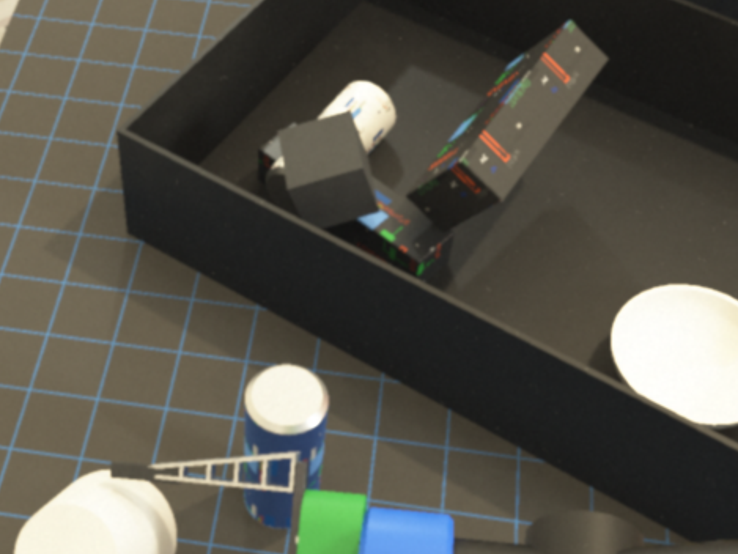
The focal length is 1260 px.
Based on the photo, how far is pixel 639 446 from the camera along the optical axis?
0.865 metres

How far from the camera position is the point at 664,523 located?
908mm

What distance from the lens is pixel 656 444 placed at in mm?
854

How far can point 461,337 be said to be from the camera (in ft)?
2.923

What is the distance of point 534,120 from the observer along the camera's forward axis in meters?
0.972

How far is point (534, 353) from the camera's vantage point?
859 mm

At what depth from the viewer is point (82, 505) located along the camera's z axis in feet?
2.112

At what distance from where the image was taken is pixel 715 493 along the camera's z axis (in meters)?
0.856

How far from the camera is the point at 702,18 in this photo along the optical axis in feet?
3.595
